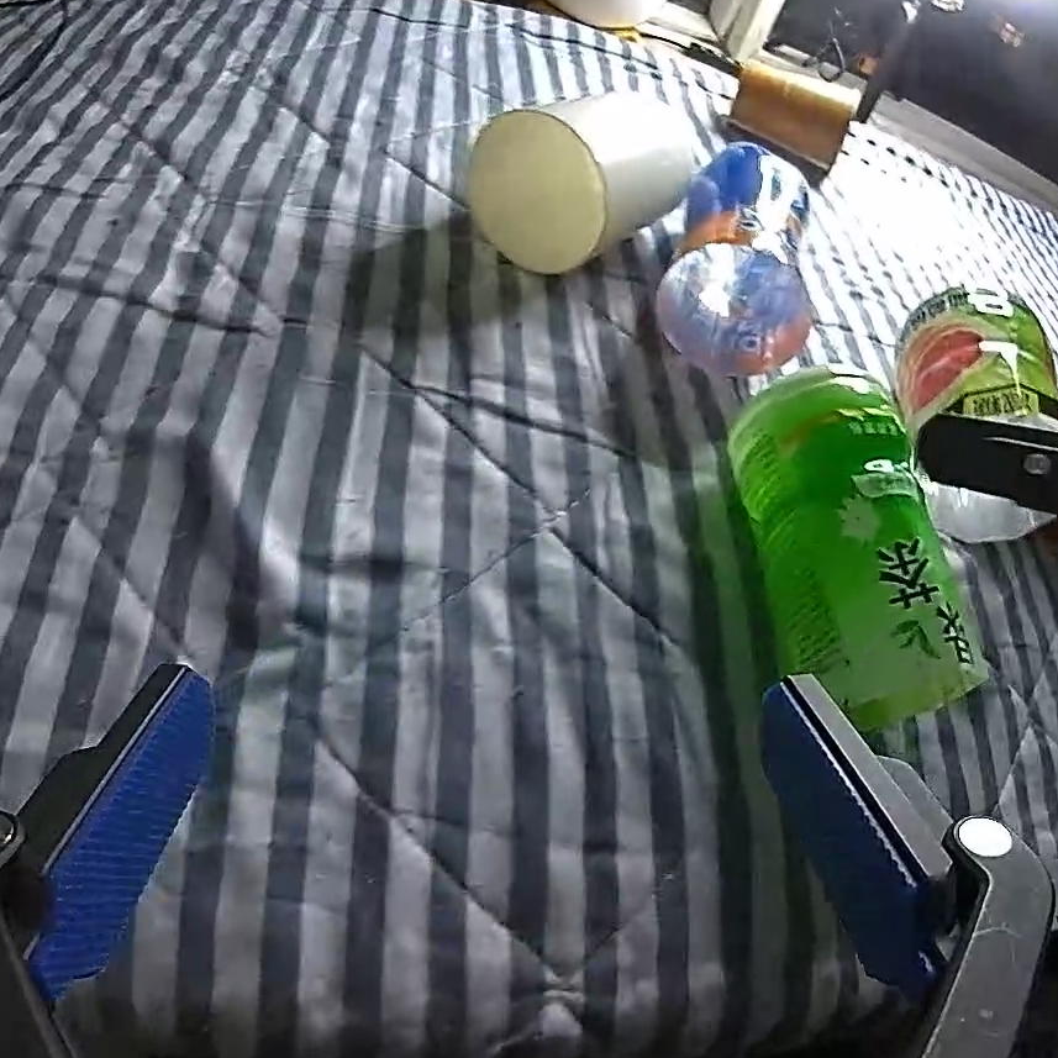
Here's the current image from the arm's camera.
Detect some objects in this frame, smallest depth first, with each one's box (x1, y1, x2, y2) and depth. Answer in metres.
- green bottle: [730, 369, 988, 731], 0.200 m
- blue and orange bottle: [657, 142, 812, 377], 0.290 m
- white cylindrical container: [467, 93, 704, 274], 0.296 m
- brown cylinder: [728, 60, 859, 170], 0.450 m

